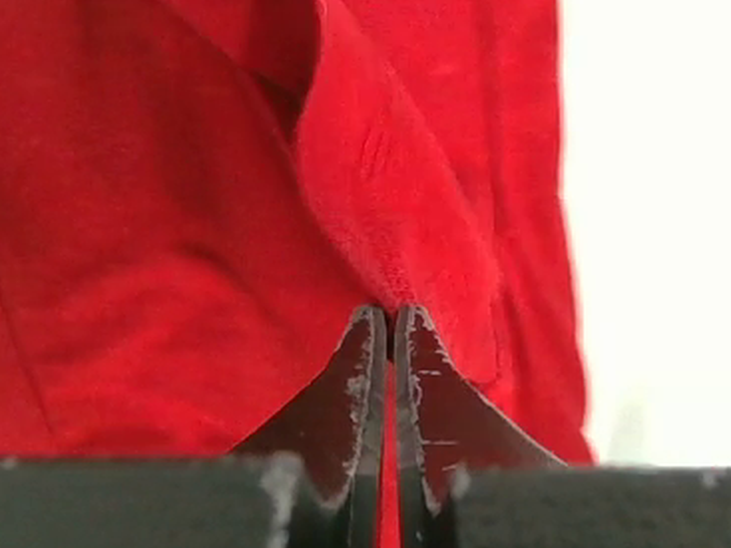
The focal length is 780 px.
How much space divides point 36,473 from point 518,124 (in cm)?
23.9

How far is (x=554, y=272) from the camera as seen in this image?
0.27 m

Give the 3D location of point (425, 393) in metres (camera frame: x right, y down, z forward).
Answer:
(0.008, 0.015, 0.099)

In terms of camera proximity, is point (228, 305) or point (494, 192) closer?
point (228, 305)

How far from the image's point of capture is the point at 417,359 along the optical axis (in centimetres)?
11.2

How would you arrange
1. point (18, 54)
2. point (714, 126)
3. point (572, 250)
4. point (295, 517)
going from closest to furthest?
point (295, 517), point (18, 54), point (572, 250), point (714, 126)

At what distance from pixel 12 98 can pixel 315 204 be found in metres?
0.07

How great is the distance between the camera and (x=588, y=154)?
0.29 m

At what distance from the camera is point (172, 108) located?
19.0 cm

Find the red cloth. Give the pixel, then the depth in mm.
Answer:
(351, 126), 196 mm

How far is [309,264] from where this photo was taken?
0.666ft

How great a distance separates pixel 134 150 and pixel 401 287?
0.07 meters

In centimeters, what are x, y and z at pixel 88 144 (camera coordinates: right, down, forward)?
(-6.4, -3.0, 18.3)

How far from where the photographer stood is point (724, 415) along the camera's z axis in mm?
371

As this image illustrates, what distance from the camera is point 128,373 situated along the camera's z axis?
0.19 m

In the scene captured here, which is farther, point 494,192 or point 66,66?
point 494,192

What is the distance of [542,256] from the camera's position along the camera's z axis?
0.881 ft

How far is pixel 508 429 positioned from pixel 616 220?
0.24 metres
